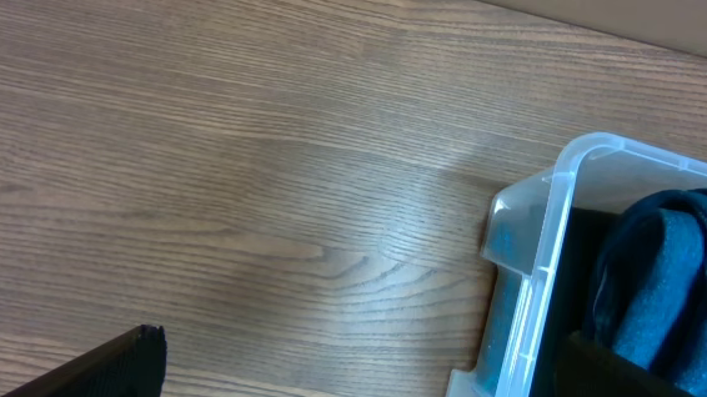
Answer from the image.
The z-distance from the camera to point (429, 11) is 38.1cm.
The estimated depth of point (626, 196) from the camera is 30.3cm.
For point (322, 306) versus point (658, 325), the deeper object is point (322, 306).
